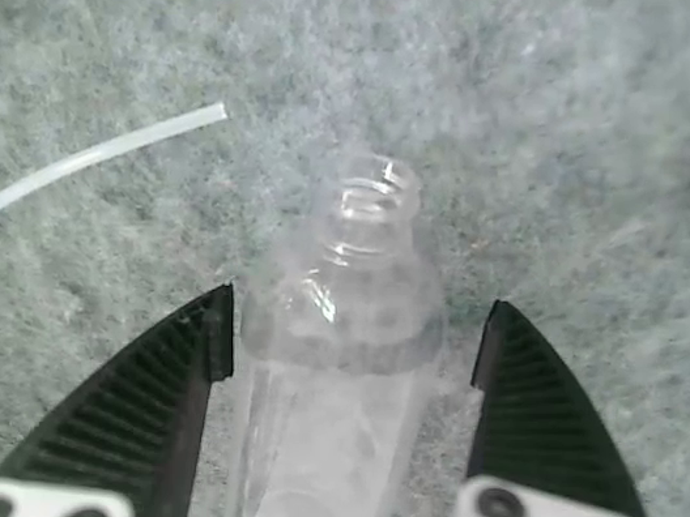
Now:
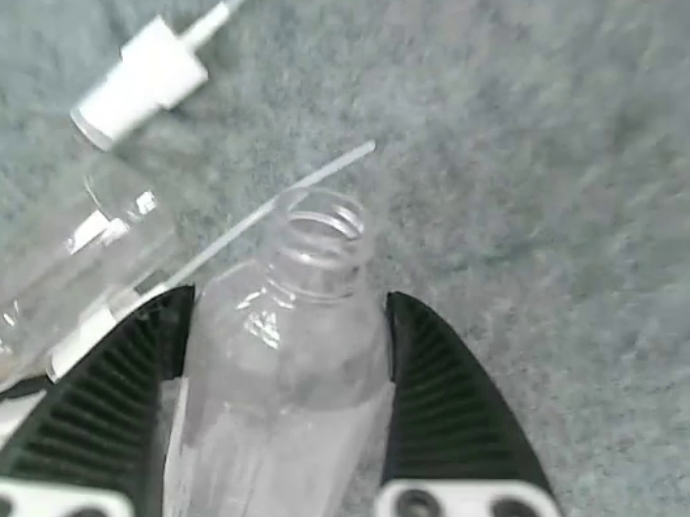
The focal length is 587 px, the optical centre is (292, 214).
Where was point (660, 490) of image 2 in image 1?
out of view
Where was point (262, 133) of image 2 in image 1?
[74, 49]
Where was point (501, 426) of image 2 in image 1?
on the gripper
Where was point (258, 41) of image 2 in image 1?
out of view
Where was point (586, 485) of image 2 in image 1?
out of view
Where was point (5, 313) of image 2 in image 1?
out of view
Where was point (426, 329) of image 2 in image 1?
on the gripper
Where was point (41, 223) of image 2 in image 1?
out of view
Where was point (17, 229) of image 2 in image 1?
out of view
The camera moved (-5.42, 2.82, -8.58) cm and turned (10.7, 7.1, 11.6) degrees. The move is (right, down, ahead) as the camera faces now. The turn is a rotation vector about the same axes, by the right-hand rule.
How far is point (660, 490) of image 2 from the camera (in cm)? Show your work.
In image 1: out of view, so can't triangulate
Estimated depth ≈ 26.8 cm
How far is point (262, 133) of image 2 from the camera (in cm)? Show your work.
In image 1: (74, 49)
Lens distortion: small
Corrected for the turn = (74, 49) rotated by (-10.7, -7.1, -11.6) degrees = (-25, 211)
Parallax in x = -25 - 262 = -287 px
Pixels from centre = -25 - 292 = -317 px
Depth = (focal length * move right - pixels from centre * move ahead) / parallax = (587 * (-5.42) - (-317) * (-8.58)) / (-287) = (-3181.54 - 2719.86) / (-287) = -5901.4 / (-287) = 20.6 cm
